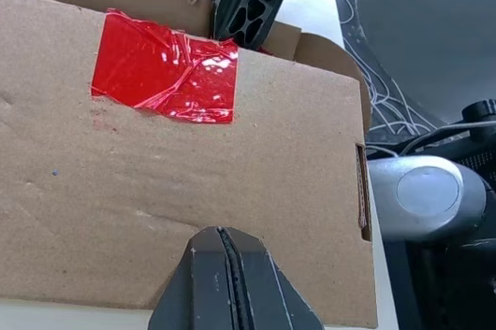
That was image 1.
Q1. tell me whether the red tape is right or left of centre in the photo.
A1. Left.

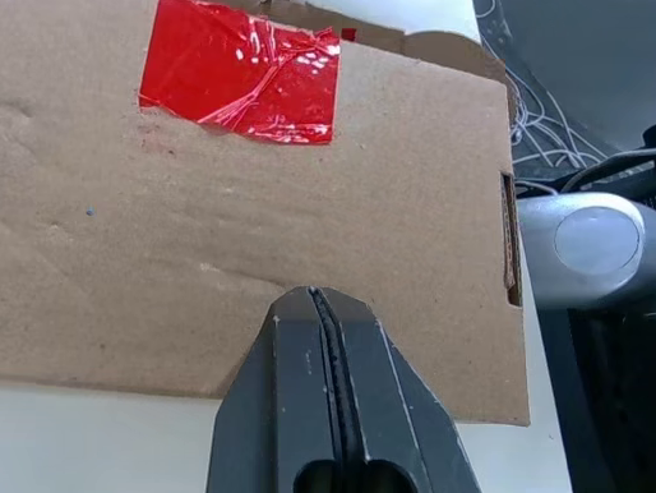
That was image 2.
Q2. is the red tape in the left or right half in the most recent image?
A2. Left.

